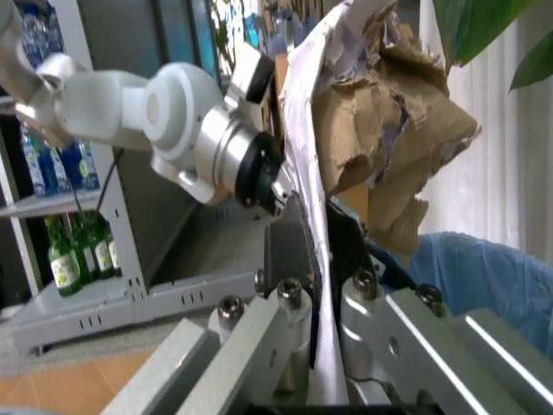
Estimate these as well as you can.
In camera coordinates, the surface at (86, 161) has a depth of 38.6 inches.
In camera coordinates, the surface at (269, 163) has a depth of 11.9 inches.
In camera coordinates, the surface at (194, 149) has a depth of 13.1 inches.
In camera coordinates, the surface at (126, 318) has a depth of 37.0 inches.
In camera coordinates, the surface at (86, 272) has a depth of 43.5 inches.
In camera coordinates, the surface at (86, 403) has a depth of 30.2 inches.
